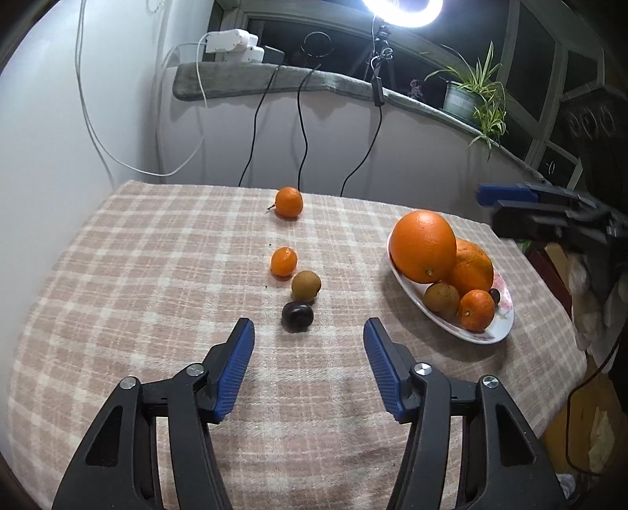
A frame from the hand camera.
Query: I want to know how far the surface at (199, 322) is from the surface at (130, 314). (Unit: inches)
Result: ~2.5 in
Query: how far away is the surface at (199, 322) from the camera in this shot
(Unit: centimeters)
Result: ~17.1 cm
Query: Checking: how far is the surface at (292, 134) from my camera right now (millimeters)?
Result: ~458 mm
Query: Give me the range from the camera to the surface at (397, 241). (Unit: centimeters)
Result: ~20.4 cm
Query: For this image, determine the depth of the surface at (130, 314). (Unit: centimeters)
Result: ~15.6 cm
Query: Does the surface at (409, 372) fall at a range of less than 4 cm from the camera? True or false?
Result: false
